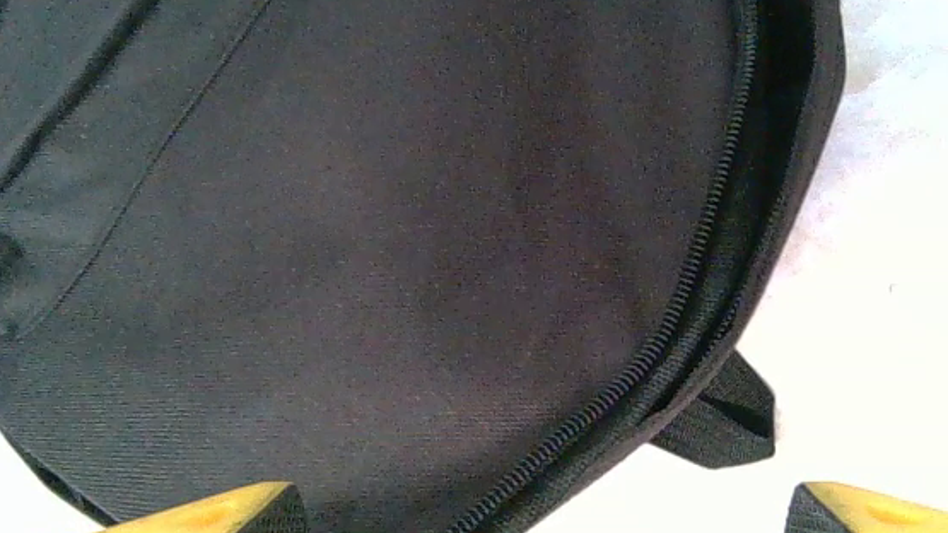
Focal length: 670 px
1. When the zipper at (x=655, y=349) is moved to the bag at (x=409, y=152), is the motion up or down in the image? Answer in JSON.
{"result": "up"}
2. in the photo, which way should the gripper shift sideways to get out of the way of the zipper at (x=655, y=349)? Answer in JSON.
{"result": "left"}
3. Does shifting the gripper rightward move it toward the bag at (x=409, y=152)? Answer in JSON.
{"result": false}
